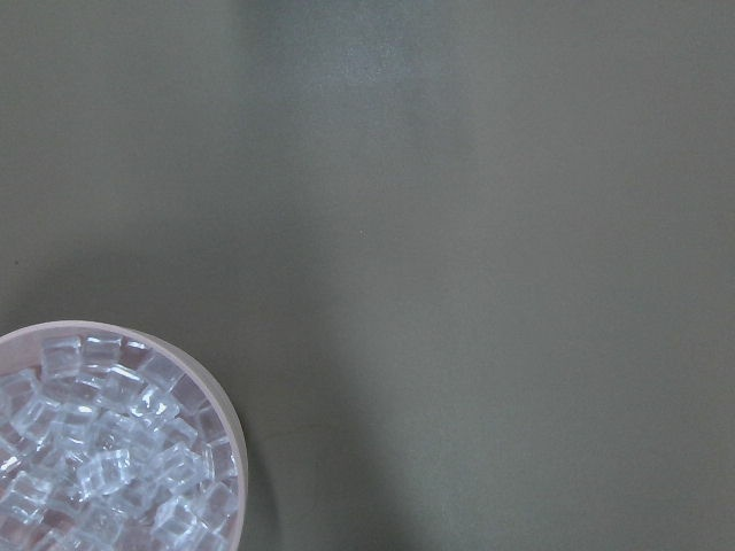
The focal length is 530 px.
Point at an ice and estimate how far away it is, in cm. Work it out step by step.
Location: (106, 473)
Endpoints: (100, 452), (109, 493)
Size in pixels = √((109 − 100)² + (493 − 452)²) = 42 px
Physical size ≈ 2.7 cm
Distance from the camera = focal length × physical size ÷ size in pixels = 530 × 2.7 ÷ 42 = 34.1 cm
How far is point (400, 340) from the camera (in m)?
0.39
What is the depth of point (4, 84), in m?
0.40
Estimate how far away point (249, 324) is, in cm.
39.7
